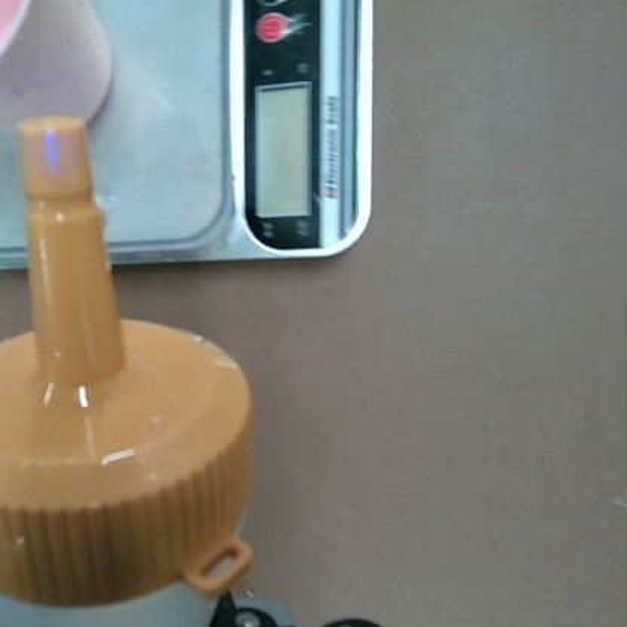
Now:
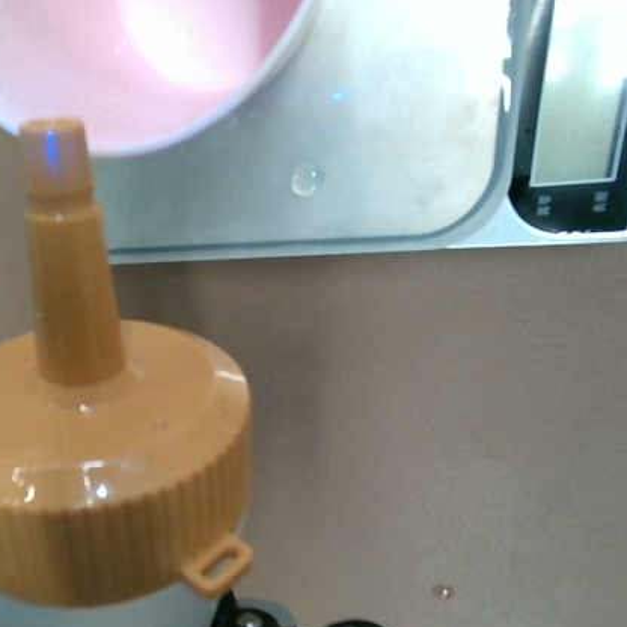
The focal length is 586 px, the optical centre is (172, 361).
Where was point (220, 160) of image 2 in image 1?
hidden
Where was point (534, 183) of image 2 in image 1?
[258, 214]
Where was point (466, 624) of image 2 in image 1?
hidden
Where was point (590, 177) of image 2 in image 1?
[294, 211]
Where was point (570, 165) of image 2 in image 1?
[281, 202]
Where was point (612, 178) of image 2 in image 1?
[308, 213]
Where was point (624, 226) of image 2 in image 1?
[319, 245]
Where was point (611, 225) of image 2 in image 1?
[311, 244]
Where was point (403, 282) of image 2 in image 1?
[196, 297]
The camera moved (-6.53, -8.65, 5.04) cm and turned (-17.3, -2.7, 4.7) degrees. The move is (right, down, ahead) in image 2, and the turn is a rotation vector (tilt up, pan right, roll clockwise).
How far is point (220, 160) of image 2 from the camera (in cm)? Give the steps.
In image 1: hidden, so can't triangulate
Depth ≈ 17.7 cm
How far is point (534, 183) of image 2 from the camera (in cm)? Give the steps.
In image 1: (258, 214)
Lens distortion: small
With the camera's turn undone = (258, 214) rotated by (17.3, 2.7, -4.7) degrees = (278, -8)
Parallax in x = 278 - 534 = -256 px
Pixels from centre = 278 - 172 = 106 px
Depth = (focal length * move right - pixels from centre * move ahead) / parallax = (586 * (-6.53) - 106 * 5.04) / (-256) = (-3826.58 - 534.24) / (-256) = -4360.82 / (-256) = 17.0 cm
